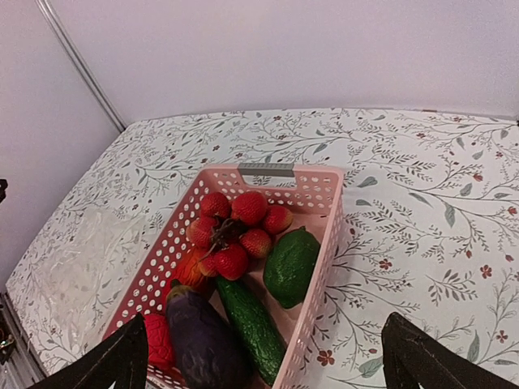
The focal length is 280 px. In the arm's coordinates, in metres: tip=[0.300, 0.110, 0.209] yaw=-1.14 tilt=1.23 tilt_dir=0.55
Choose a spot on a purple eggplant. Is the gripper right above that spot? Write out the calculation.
Purple eggplant: at (213, 361)
Where the gripper would land: (328, 377)
Gap right in the picture ≈ -0.094 m
Gap up in the picture ≈ 0.016 m
Picture right, in the arm's axes = (cos(yaw), sin(yaw)) = (cos(-1.14), sin(-1.14)) = (0.418, -0.909)
Picture up, in the arm's axes = (-sin(yaw), cos(yaw)) = (0.909, 0.418)
Move = gap right · picture right + gap up · picture up = -0.094 · (0.418, -0.909) + 0.016 · (0.909, 0.418) = (-0.025, 0.092) m
Goal = tip + move = (0.300, 0.110) + (-0.025, 0.092) = (0.275, 0.202) m
Distance to move = √((-0.025)² + 0.092²) = 0.095 m
Lined up (within 0.02 m)? 0.095 ≥ 0.02, so no
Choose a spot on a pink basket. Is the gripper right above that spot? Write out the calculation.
Pink basket: at (314, 202)
Where the gripper would land: (328, 377)
Gap right in the picture ≈ 0.015 m (measured parallel to the ground, though from here the point appears left of the landing spot)
Gap up in the picture ≈ 0.211 m
Picture right, in the arm's axes = (cos(yaw), sin(yaw)) = (cos(-1.14), sin(-1.14)) = (0.418, -0.909)
Picture up, in the arm's axes = (-sin(yaw), cos(yaw)) = (0.909, 0.418)
Move = gap right · picture right + gap up · picture up = 0.015 · (0.418, -0.909) + 0.211 · (0.909, 0.418) = (0.198, 0.075) m
Goal = tip + move = (0.300, 0.110) + (0.198, 0.075) = (0.498, 0.185) m
Distance to move = √(0.198² + 0.075²) = 0.212 m
Lined up (within 0.02 m)? 0.212 ≥ 0.02, so no
